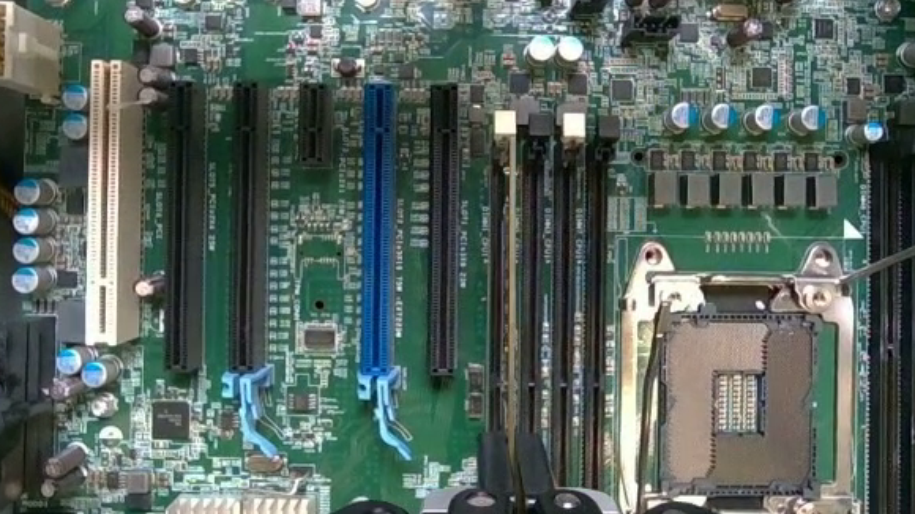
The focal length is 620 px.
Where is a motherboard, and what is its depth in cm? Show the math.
Location: (362, 215)
Endpoints: (14, 276), (866, 258)
Span in the image = √((866 − 14)² + (276 − 258)²) = 852 px
Physical span ≈ 27.2 cm
Distance = focal length × physical span ÷ span in the image = 620 × 27.2 ÷ 852 = 19.8 cm
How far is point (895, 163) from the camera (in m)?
0.199
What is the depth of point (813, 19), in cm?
20.3
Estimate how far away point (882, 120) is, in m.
0.204
